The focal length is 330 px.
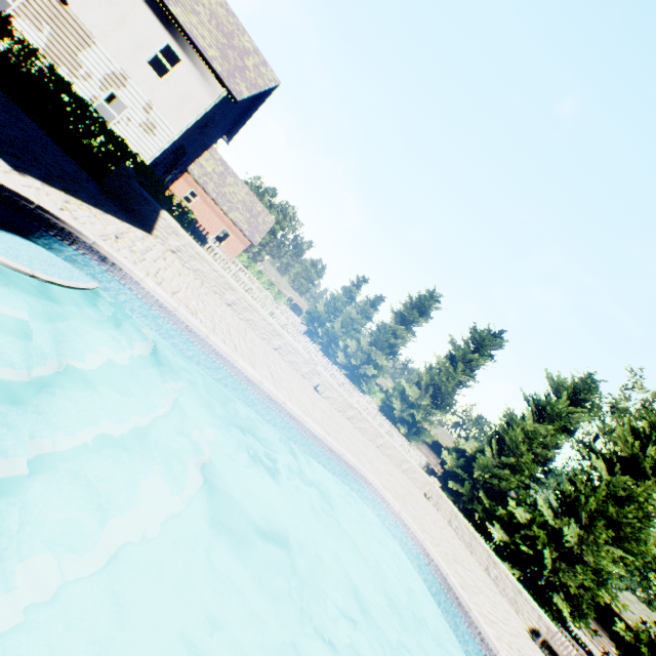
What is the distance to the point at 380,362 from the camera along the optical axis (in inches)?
1243

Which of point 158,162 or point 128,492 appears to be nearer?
point 128,492

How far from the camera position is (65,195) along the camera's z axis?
6422 millimetres

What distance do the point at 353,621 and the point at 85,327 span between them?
9192 millimetres

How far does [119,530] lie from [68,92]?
14891 mm

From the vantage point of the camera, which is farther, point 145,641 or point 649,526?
point 649,526

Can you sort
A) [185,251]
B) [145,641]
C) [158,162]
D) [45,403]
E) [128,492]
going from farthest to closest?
[158,162] → [185,251] → [128,492] → [45,403] → [145,641]

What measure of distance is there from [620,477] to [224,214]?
3827 cm

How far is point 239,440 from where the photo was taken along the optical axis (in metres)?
8.12

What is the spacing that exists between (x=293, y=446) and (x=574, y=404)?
19478mm

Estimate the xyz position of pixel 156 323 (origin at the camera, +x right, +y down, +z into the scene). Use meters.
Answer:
(-3.51, -0.09, 6.71)

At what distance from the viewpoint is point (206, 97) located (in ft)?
55.3

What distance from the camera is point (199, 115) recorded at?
1688 cm

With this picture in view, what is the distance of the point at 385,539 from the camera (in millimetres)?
9602

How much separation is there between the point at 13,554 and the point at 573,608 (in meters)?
19.8

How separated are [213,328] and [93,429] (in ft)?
11.2

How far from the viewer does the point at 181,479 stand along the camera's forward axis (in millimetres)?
6711

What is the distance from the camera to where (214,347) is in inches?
285

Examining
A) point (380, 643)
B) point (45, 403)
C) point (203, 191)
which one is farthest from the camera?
point (203, 191)

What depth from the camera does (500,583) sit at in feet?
44.6

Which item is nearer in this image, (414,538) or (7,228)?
(7,228)

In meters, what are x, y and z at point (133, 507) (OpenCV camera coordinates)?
(-3.11, 2.88, 5.26)

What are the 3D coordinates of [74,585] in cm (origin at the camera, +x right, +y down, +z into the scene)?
(-295, 300, 382)
